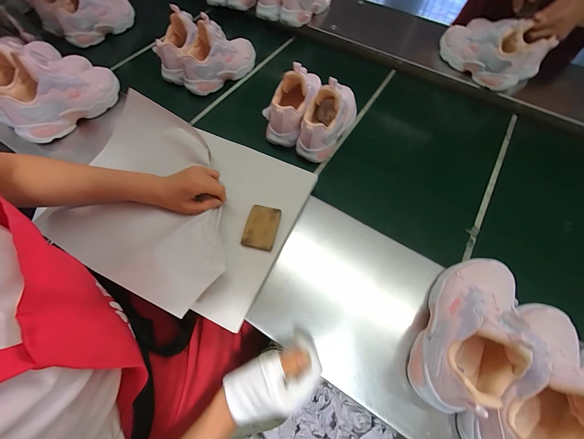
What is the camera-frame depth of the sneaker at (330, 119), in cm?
51.4
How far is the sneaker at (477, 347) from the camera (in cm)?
30.3
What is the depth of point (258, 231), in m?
0.395
